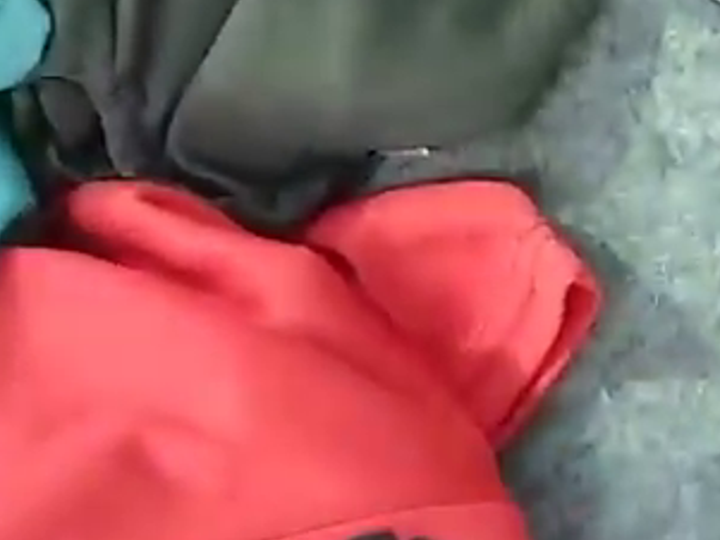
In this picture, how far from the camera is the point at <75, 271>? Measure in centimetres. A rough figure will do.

Approximately 25 cm.

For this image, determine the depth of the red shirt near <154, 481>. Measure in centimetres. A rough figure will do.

Approximately 21 cm.

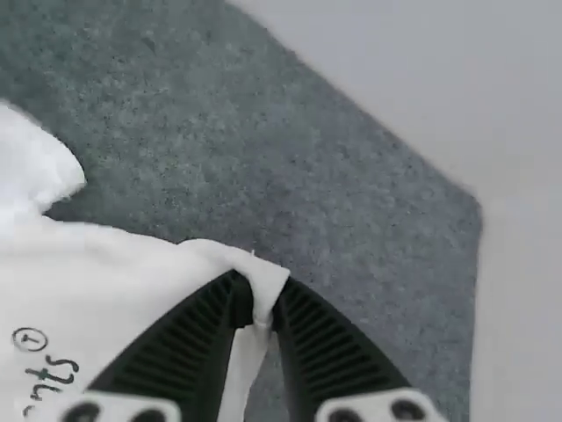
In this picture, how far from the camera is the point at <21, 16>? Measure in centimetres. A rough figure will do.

Approximately 27 cm.

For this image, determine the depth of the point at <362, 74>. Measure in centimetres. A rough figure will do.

Approximately 43 cm.

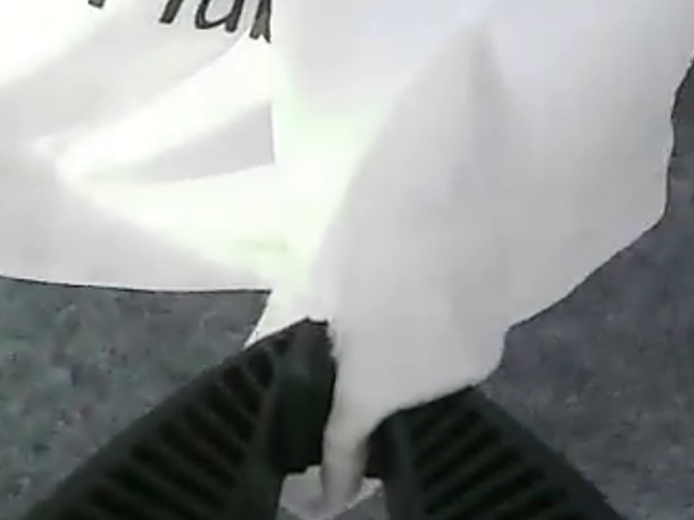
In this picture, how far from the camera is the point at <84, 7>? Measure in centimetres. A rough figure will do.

Approximately 16 cm.

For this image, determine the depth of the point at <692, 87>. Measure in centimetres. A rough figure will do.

Approximately 20 cm.

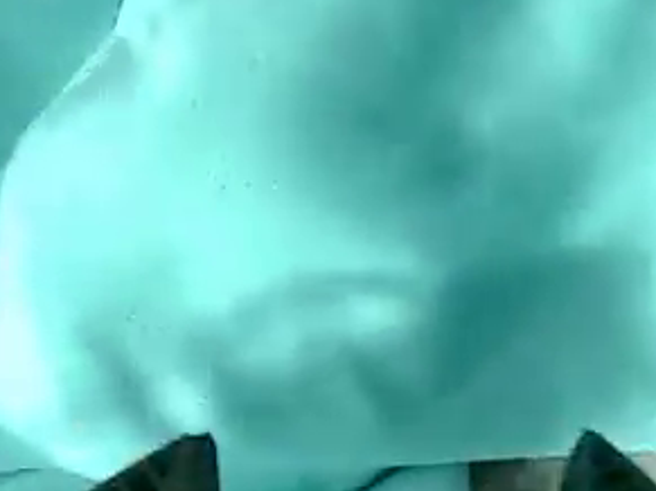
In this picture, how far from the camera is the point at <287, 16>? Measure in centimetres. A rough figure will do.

Approximately 17 cm.

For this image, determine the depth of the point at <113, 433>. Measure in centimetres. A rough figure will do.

Approximately 18 cm.

